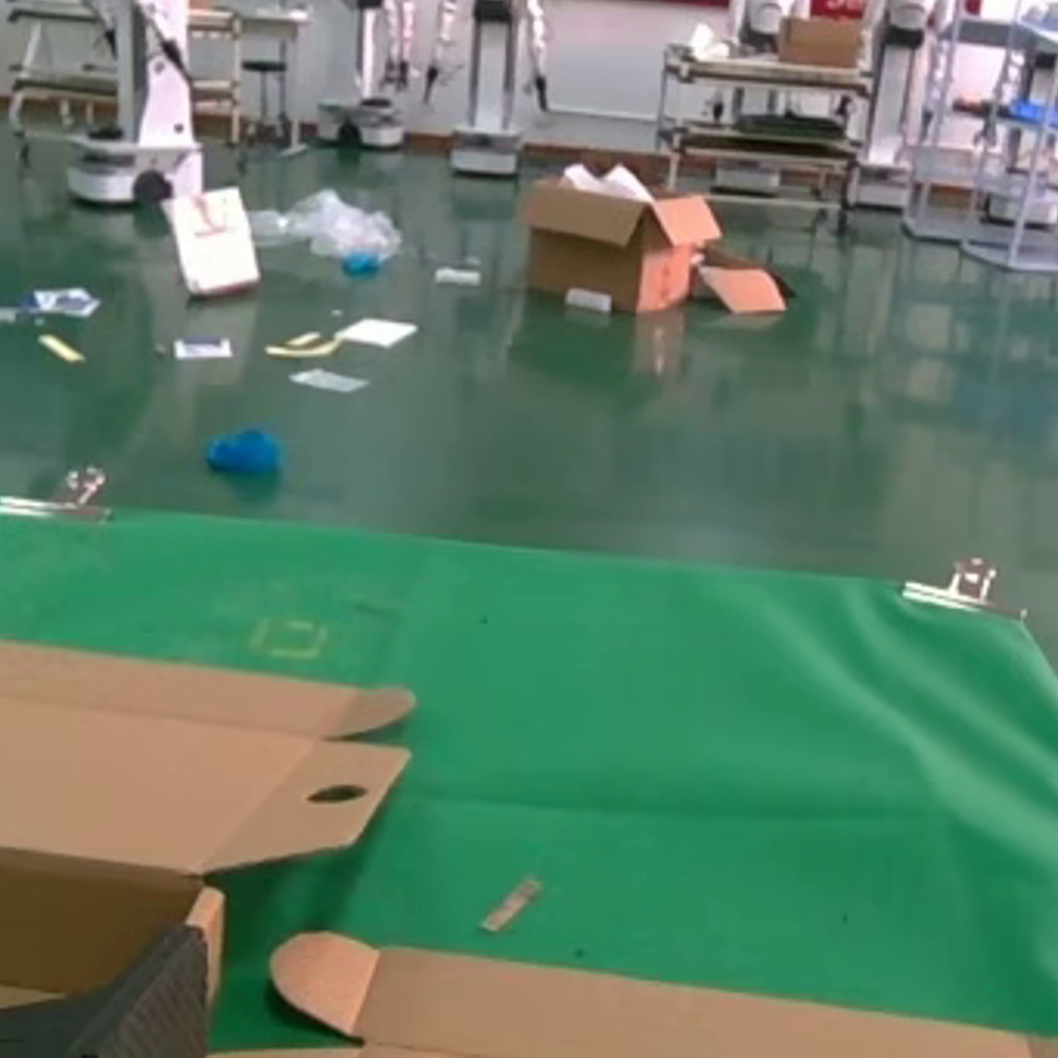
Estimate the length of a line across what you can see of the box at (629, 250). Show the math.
Real span ≈ 60.7 cm
Opposite edges: (531, 239), (694, 258)
Span in the image = √((694 − 531)² + (258 − 239)²) = 164 px
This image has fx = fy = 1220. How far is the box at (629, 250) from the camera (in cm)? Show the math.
Depth = focal length × real span / span in the image = 1220 × 60.7 / 164 = 451.5 cm
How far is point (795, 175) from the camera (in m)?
6.41
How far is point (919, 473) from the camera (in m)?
3.21
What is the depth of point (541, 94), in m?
6.60
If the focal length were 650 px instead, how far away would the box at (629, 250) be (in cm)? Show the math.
Depth = focal length × real span / span in the image = 650 × 60.7 / 164 = 240.6 cm
